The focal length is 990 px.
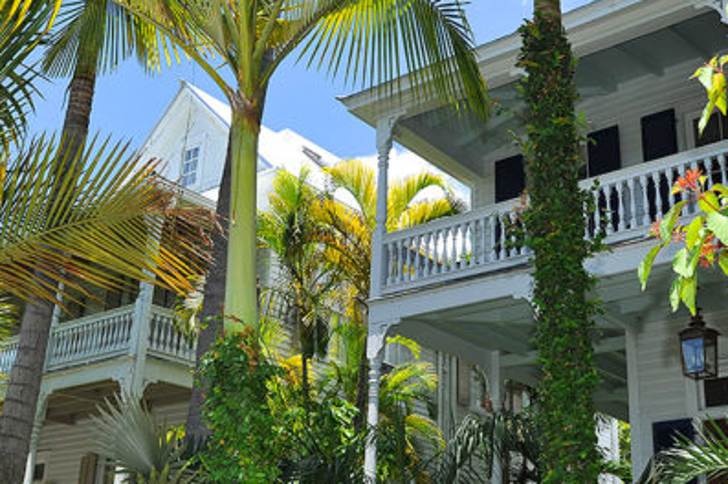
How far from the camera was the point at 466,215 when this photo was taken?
1151 cm

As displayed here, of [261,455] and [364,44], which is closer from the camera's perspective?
[261,455]

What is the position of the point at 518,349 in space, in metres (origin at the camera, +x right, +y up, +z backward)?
(2.08, -1.45, -13.29)

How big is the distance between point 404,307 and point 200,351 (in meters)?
2.45

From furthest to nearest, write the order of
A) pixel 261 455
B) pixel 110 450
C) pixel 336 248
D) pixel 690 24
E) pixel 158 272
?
pixel 336 248 > pixel 690 24 > pixel 110 450 > pixel 158 272 > pixel 261 455

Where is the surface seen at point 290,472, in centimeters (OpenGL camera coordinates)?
(-62, -194, -835)

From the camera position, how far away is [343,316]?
61.3 feet

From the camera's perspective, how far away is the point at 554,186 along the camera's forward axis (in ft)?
21.6

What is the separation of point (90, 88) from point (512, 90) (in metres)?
5.19

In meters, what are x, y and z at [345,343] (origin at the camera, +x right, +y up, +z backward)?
(-0.33, -1.86, -18.08)

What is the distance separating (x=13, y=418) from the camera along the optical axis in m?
10.2

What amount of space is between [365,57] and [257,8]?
1074 millimetres

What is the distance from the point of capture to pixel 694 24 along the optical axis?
11.4 metres

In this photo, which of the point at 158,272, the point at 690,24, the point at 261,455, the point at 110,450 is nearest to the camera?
the point at 261,455

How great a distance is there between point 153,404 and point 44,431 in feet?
11.3

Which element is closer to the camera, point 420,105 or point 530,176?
point 530,176

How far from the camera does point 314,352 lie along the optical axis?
57.8ft

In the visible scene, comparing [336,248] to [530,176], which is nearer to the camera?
[530,176]

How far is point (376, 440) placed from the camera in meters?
11.0

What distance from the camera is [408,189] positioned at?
17.2 metres

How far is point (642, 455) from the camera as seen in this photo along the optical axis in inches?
456

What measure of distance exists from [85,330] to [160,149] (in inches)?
342

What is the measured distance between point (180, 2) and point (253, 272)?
156 centimetres
